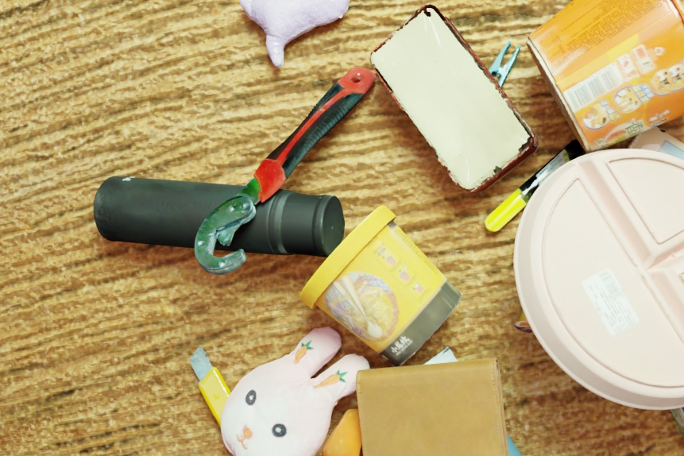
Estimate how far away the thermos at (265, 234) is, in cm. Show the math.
Edge pixels: (94, 205), (344, 228)
Actual size across the view ≈ 25.2 cm
Size in pixels = sqrt((344 - 94)^2 + (228 - 205)^2) = 251 px
Focal length ≈ 730 px
Distance = focal length * actual size / size in pixels = 730 * 25.2 / 251 = 73.3 cm
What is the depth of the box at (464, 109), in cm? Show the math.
Edge pixels: (398, 28), (505, 173)
Actual size across the view ≈ 17.0 cm
Size in pixels = sqrt((505 - 398)^2 + (173 - 28)^2) = 180 px
Distance = focal length * actual size / size in pixels = 730 * 17.0 / 180 = 68.9 cm
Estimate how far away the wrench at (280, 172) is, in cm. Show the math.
Edge pixels: (354, 67), (206, 271)
Actual size across the view ≈ 23.7 cm
Size in pixels = sqrt((354 - 206)^2 + (271 - 67)^2) = 252 px
Distance = focal length * actual size / size in pixels = 730 * 23.7 / 252 = 68.7 cm
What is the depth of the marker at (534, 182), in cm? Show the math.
Edge pixels: (486, 229), (579, 144)
Actual size across the view ≈ 12.3 cm
Size in pixels = sqrt((579 - 486)^2 + (229 - 144)^2) = 126 px
Distance = focal length * actual size / size in pixels = 730 * 12.3 / 126 = 71.3 cm
